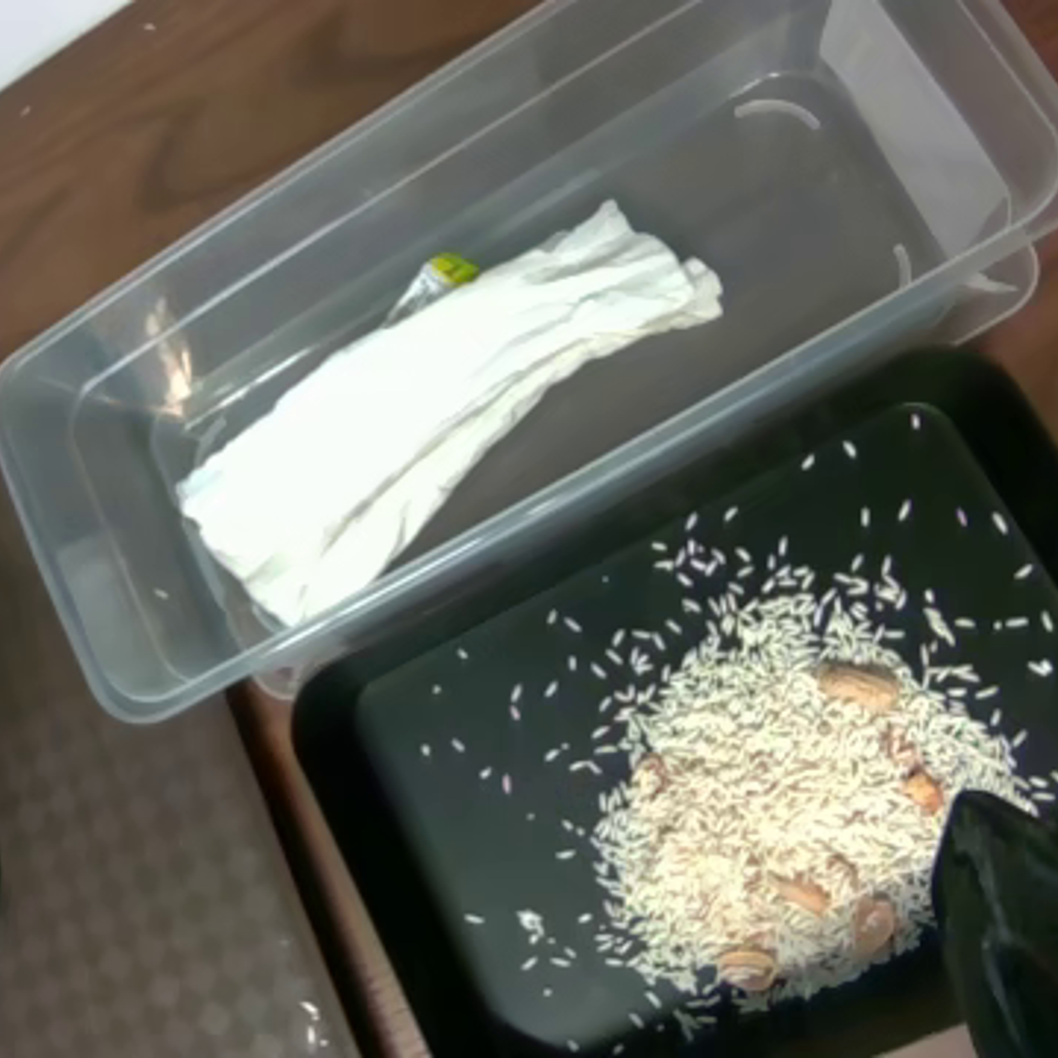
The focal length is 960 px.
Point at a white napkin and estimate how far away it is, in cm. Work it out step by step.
Location: (307, 501)
Edge pixels: (225, 565), (652, 238)
Apparent span = √((652 - 225)² + (565 - 238)²) = 538 px
True span ≈ 19.5 cm
Distance from the camera = focal length · true span / apparent span = 960 · 19.5 / 538 = 34.8 cm
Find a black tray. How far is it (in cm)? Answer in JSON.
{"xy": [451, 841], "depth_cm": 36.5}
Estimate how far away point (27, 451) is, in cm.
31.3
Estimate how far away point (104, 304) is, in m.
0.307
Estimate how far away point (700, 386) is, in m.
0.350
